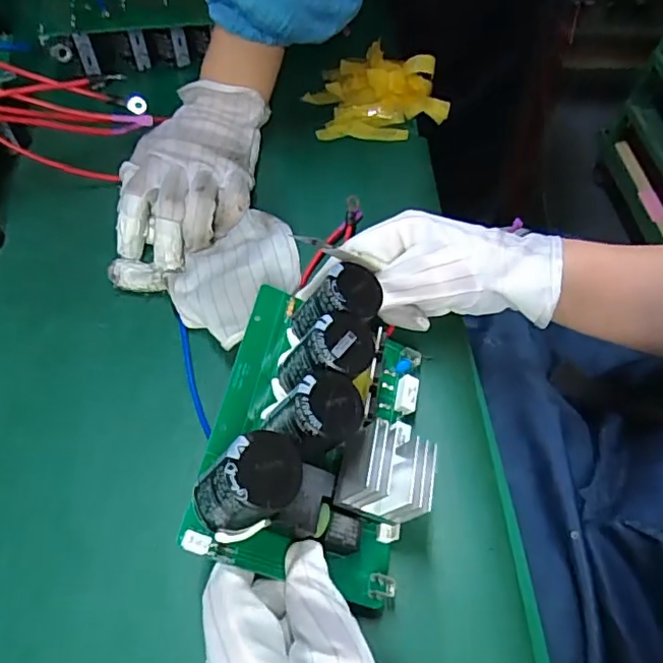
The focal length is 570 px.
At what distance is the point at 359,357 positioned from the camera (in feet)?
0.951

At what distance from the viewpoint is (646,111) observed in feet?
4.059

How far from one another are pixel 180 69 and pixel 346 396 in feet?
1.327

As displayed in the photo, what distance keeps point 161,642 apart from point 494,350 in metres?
0.307

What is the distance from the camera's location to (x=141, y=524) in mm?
322

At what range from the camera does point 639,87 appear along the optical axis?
1258 mm

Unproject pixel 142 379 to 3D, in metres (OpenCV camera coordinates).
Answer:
(-0.122, 0.031, 0.372)

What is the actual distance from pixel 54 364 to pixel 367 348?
21.8 cm

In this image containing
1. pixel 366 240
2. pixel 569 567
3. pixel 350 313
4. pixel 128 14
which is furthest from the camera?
pixel 128 14

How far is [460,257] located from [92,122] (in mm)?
294

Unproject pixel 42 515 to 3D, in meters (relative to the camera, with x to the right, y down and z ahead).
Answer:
(-0.163, 0.104, 0.324)

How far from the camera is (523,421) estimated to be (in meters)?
0.438

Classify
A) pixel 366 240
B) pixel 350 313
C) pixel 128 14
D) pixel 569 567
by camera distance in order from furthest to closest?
pixel 128 14 → pixel 569 567 → pixel 366 240 → pixel 350 313

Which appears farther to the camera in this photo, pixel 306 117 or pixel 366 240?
pixel 306 117

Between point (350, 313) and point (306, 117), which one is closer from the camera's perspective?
point (350, 313)

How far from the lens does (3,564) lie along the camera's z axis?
0.307 m

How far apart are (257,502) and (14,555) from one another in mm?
169

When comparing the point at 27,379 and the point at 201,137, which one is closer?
the point at 27,379

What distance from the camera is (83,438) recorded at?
0.352 metres

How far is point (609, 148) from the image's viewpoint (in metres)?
1.366

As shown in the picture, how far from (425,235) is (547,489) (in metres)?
0.210

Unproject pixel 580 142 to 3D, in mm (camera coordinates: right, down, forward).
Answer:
(583, -442, 1345)

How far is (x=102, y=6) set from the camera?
1.563 ft
